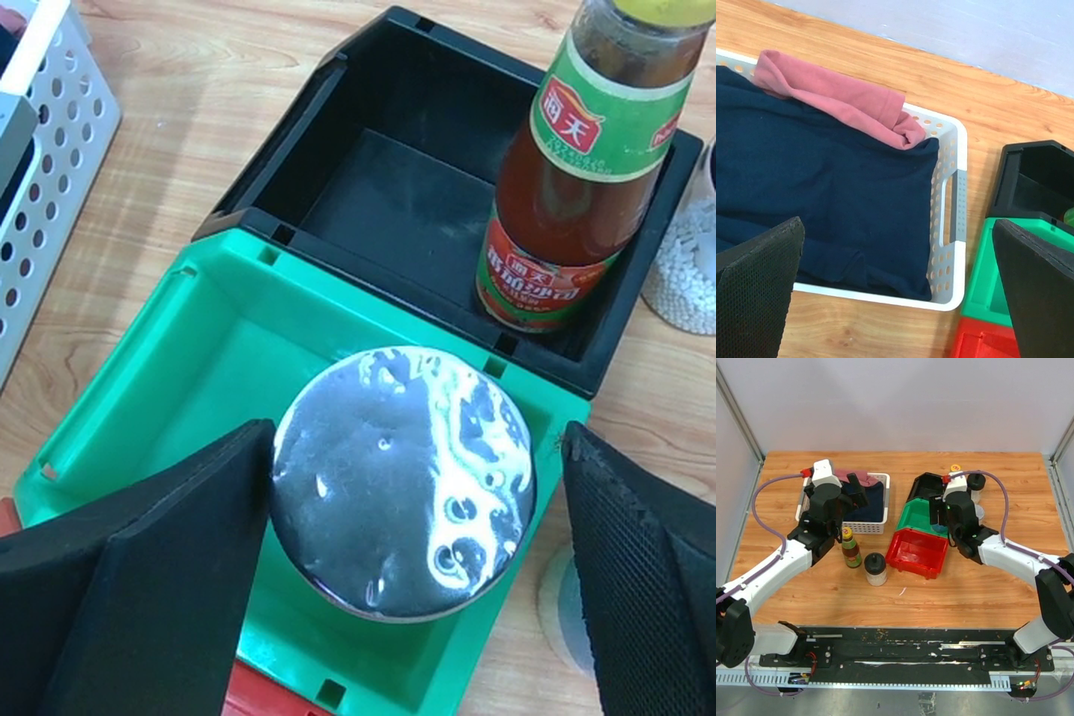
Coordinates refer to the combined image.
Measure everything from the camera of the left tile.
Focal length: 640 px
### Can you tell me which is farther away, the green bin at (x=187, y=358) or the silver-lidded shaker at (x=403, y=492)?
The green bin sits farther back.

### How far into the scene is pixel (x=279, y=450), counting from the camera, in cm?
13.6 centimeters or so.

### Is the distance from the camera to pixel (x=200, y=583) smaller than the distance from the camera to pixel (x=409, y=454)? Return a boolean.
true

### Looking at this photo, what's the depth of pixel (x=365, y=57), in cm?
The depth is 29.4 centimeters.

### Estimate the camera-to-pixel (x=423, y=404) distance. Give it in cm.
That's 13.5 centimeters.

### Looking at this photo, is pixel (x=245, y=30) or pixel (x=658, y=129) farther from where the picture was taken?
The more distant is pixel (x=245, y=30).

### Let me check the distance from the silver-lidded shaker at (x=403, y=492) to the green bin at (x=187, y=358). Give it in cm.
About 17.7 centimeters, straight-line.

